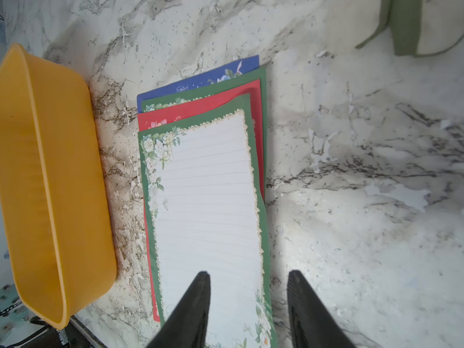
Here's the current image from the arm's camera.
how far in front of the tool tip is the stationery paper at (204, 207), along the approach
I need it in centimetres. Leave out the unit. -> 10.5
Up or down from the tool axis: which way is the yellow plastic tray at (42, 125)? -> up
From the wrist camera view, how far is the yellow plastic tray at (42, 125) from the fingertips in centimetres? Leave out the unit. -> 29.8
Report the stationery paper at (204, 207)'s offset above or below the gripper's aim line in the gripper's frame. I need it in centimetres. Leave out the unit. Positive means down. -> 3.4
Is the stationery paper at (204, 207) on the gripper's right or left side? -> left
